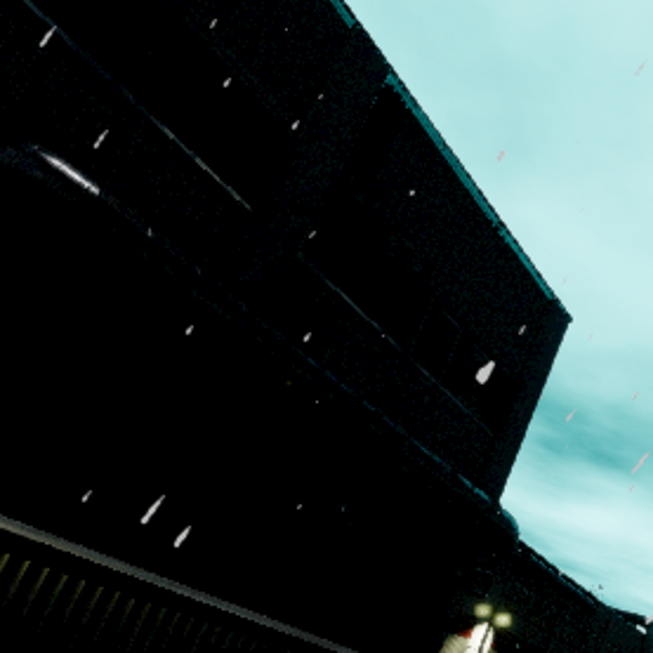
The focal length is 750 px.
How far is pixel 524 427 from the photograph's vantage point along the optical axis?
18.5 meters

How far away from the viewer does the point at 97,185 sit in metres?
11.1

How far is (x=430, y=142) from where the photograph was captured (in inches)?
651

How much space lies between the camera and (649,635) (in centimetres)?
5538

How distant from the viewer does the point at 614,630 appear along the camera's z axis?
54.4m
